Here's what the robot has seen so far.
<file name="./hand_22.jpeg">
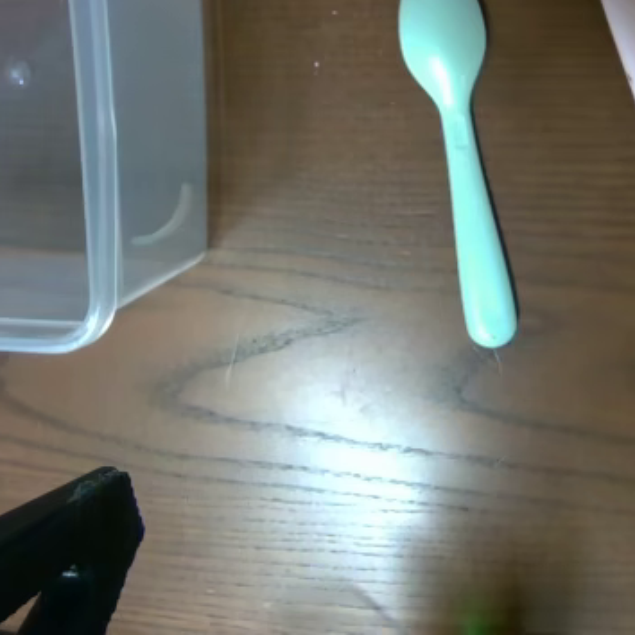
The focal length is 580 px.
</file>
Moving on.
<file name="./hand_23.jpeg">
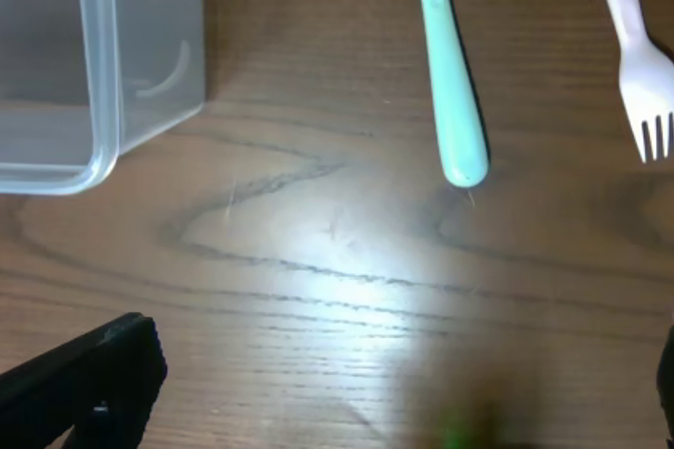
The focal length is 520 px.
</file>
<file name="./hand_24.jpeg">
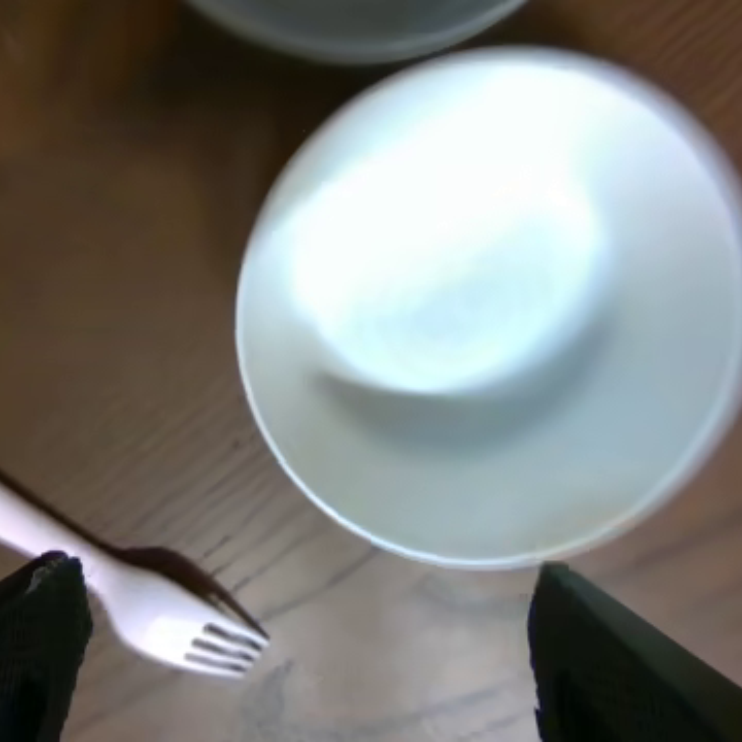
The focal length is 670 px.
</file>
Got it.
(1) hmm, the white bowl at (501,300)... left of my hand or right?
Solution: right
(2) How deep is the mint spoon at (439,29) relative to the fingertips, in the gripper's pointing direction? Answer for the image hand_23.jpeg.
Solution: ~173 mm
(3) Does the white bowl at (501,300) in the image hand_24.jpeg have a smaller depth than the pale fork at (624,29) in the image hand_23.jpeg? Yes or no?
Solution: yes
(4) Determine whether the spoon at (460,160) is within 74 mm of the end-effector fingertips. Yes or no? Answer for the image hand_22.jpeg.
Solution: no
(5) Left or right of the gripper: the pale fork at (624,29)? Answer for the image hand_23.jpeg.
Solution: right
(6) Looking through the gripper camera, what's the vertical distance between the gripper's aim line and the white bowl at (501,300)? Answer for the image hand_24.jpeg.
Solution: up by 7 mm
